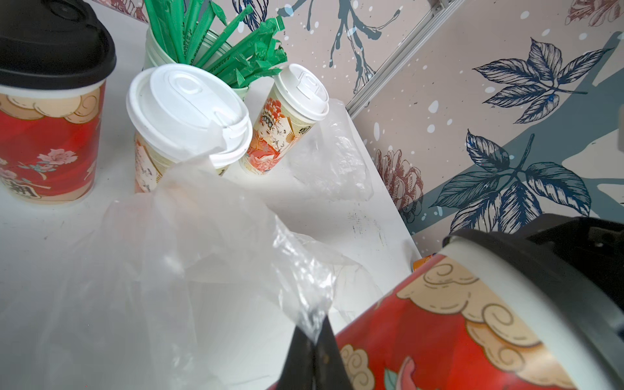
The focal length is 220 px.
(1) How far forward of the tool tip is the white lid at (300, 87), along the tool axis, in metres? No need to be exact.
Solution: 0.25 m.
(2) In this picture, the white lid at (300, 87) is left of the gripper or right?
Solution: Left.
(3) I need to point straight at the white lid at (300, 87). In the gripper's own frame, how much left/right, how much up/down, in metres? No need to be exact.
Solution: 0.01 m left, 0.07 m up.
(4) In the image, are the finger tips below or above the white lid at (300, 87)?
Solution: Below.
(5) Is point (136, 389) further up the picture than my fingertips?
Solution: No.
